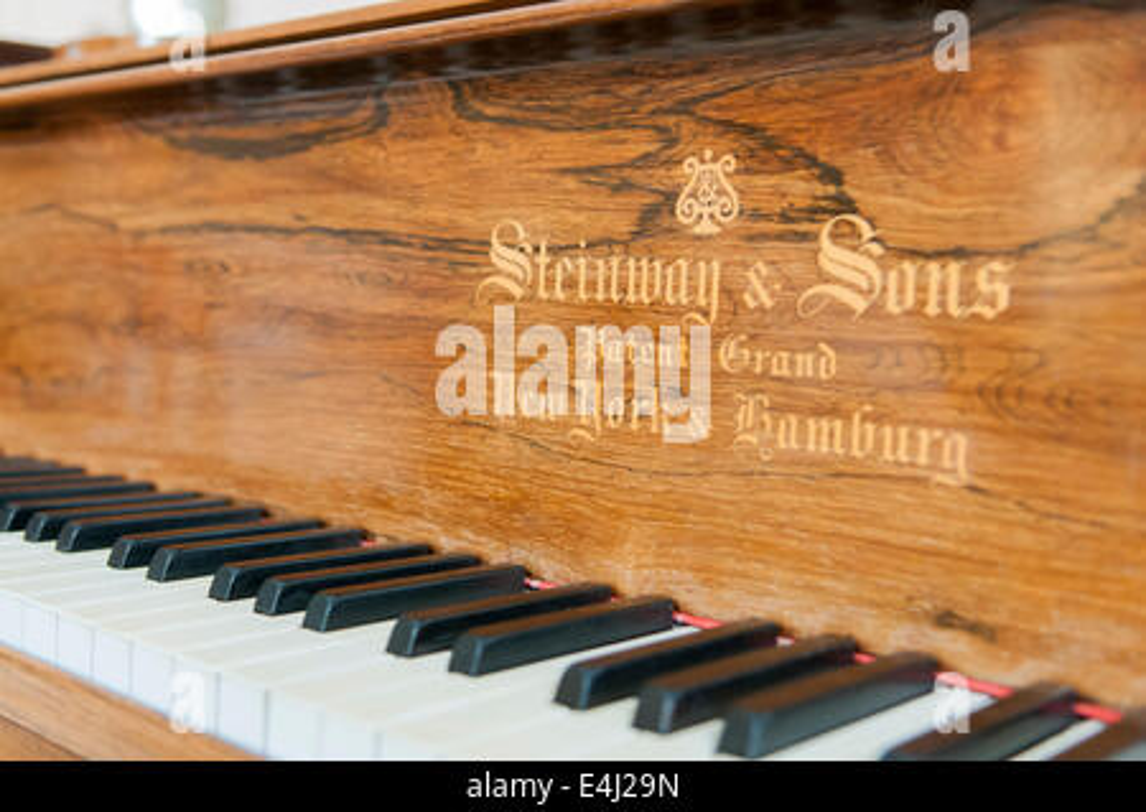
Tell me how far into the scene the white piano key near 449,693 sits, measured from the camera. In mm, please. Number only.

585

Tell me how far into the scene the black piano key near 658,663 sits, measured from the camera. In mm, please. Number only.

599

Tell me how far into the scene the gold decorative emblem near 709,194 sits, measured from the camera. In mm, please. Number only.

675

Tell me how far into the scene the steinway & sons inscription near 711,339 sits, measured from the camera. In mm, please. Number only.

675

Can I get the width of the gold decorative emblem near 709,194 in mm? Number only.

21

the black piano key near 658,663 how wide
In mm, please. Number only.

9

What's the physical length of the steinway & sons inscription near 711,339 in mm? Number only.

197

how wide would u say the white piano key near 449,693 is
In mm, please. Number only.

20

